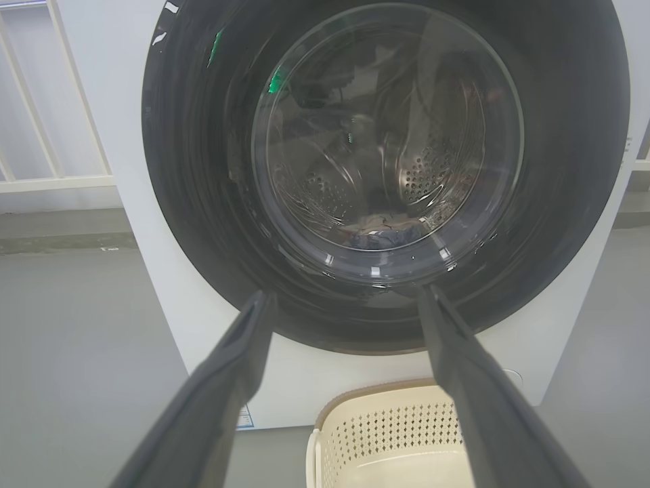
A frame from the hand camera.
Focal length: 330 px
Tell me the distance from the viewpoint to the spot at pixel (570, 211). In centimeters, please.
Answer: 33 cm.
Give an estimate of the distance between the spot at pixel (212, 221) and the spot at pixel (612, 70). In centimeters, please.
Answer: 41 cm.
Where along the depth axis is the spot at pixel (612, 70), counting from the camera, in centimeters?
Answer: 26 cm.
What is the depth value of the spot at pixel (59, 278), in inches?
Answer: 44 in.
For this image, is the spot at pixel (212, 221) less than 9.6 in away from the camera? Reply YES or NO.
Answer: NO.
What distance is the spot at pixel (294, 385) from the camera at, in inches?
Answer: 20 in.
